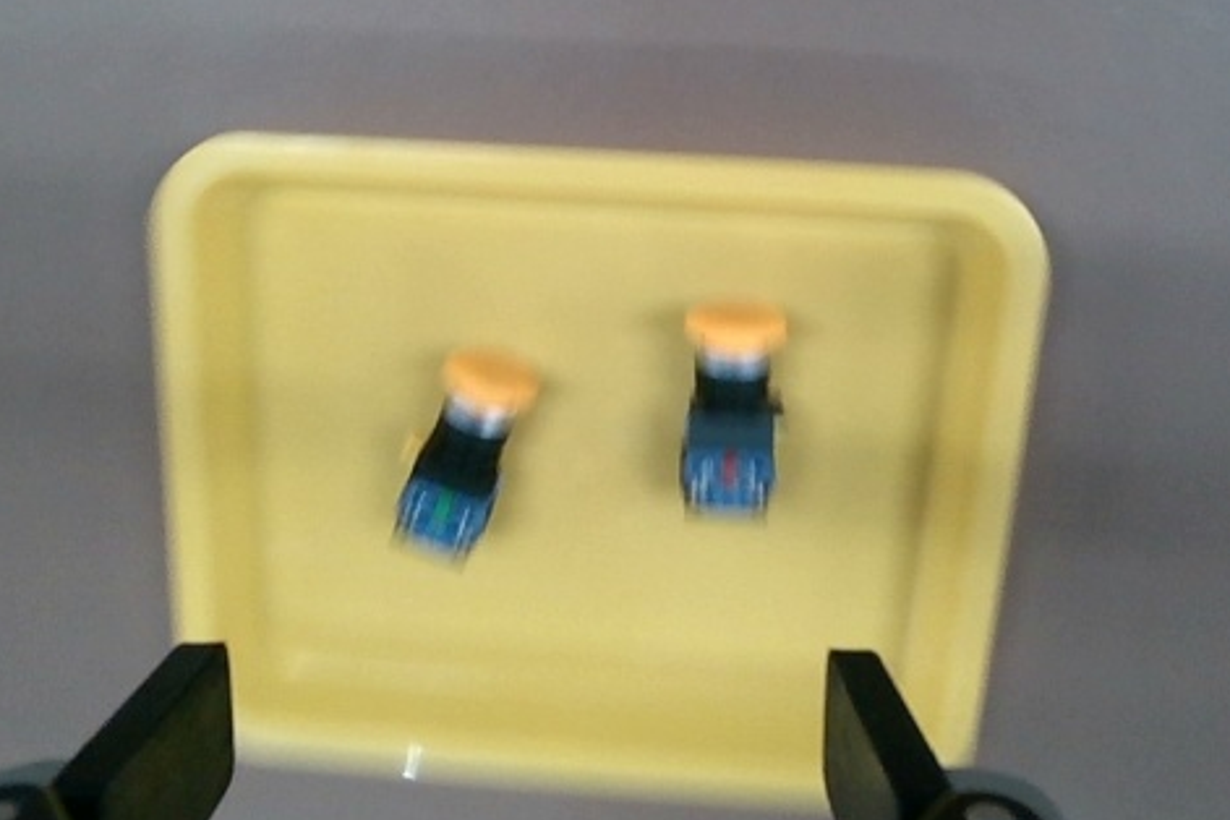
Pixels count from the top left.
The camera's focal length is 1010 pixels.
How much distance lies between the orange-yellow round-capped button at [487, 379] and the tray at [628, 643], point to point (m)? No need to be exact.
about 0.13 m
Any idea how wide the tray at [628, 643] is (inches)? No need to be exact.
about 13 in
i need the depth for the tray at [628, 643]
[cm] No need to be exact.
about 44 cm
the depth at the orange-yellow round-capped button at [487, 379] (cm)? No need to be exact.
about 41 cm
